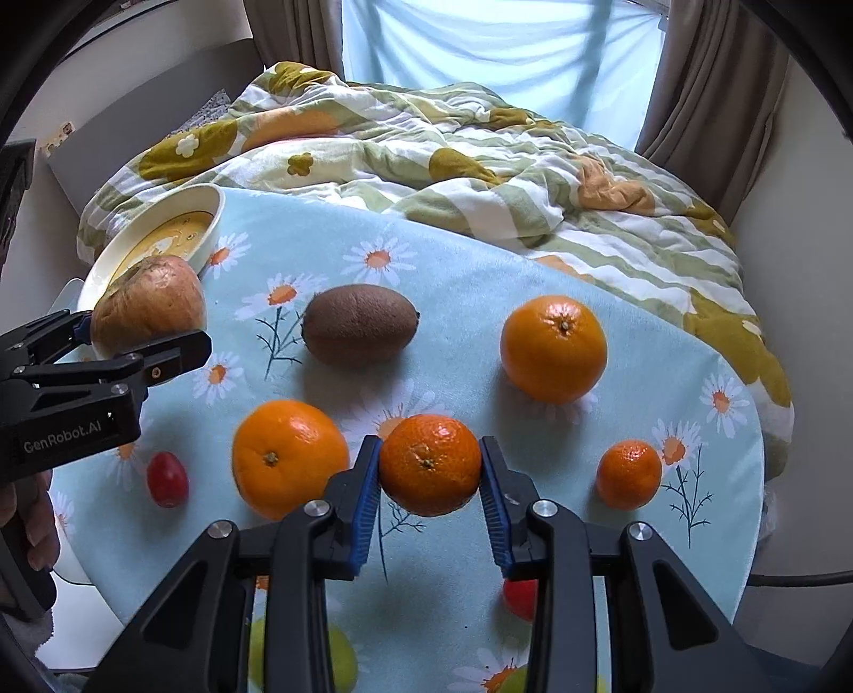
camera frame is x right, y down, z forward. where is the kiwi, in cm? (-3.4, -2.1, 16.6)
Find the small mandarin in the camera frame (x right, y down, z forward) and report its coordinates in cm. (0.1, 3.1, 9.8)
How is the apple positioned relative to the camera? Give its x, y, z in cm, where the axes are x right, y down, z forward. (-12.4, -2.7, 10.4)
